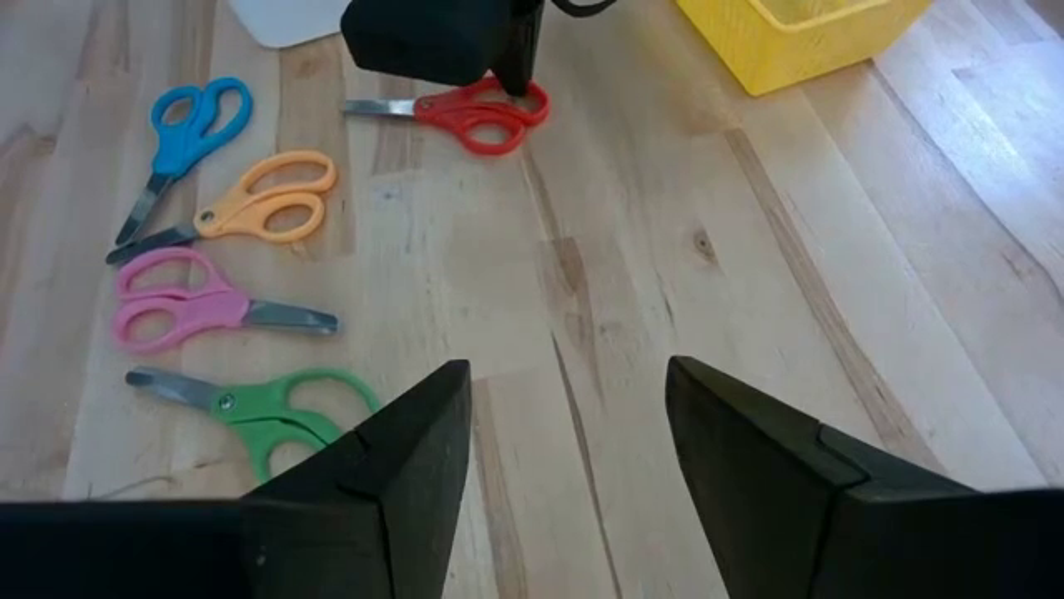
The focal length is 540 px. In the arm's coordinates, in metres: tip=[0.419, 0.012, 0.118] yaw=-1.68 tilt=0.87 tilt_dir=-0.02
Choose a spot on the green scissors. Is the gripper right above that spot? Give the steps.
Green scissors: pixel (250, 406)
Spot straight below the gripper: (589, 492)
Gap right in the picture ≈ -0.147 m
Gap up in the picture ≈ 0.036 m
Picture right, in the arm's axes = (cos(yaw), sin(yaw)) = (cos(-1.68), sin(-1.68)) = (-0.109, -0.994)
Picture up, in the arm's axes = (-sin(yaw), cos(yaw)) = (0.994, -0.109)
Move = gap right * picture right + gap up * picture up = -0.147 * (-0.109, -0.994) + 0.036 * (0.994, -0.109) = (0.052, 0.142) m
Target = tip + move = (0.419, 0.012) + (0.052, 0.142) = (0.471, 0.154) m
Distance to move = sqrt(0.052^2 + 0.142^2) = 0.151 m
Lined up (within 0.02 m)? 0.151 >= 0.02, so no
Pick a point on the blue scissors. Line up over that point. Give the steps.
Blue scissors: pixel (187, 143)
Spot straight below the gripper: (589, 492)
Gap right in the picture ≈ -0.220 m
Gap up in the picture ≈ 0.190 m
Picture right, in the arm's axes = (cos(yaw), sin(yaw)) = (cos(-1.68), sin(-1.68)) = (-0.109, -0.994)
Picture up, in the arm's axes = (-sin(yaw), cos(yaw)) = (0.994, -0.109)
Move = gap right * picture right + gap up * picture up = -0.220 * (-0.109, -0.994) + 0.190 * (0.994, -0.109) = (0.213, 0.198) m
Target = tip + move = (0.419, 0.012) + (0.213, 0.198) = (0.632, 0.210) m
Distance to move = sqrt(0.213^2 + 0.198^2) = 0.291 m
Lined up before the move (within 0.02 m)? 0.291 >= 0.02, so no
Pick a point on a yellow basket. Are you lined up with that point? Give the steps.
Yellow basket: pixel (785, 40)
Spot straight below the gripper: (589, 492)
Gap right in the picture ≈ 0.109 m
Gap up in the picture ≈ 0.203 m
Picture right, in the arm's axes = (cos(yaw), sin(yaw)) = (cos(-1.68), sin(-1.68)) = (-0.109, -0.994)
Picture up, in the arm's axes = (-sin(yaw), cos(yaw)) = (0.994, -0.109)
Move = gap right * picture right + gap up * picture up = 0.109 * (-0.109, -0.994) + 0.203 * (0.994, -0.109) = (0.190, -0.130) m
Target = tip + move = (0.419, 0.012) + (0.190, -0.130) = (0.609, -0.118) m
Distance to move = sqrt(0.190^2 + (-0.130)^2) = 0.230 m
Lined up (within 0.02 m)? 0.230 >= 0.02, so no
